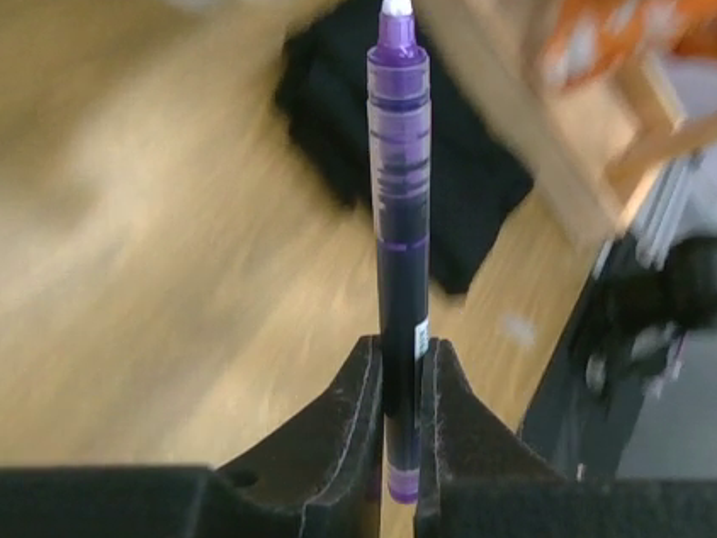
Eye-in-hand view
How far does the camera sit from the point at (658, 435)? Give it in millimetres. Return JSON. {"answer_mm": 652}
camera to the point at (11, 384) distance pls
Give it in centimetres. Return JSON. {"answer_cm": 34.3}
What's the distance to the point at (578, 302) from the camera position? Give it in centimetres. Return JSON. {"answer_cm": 62.7}
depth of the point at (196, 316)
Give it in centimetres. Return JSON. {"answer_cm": 40.6}
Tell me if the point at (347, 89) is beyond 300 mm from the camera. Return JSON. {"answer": true}
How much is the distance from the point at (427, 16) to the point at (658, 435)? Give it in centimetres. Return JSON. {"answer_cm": 47.1}
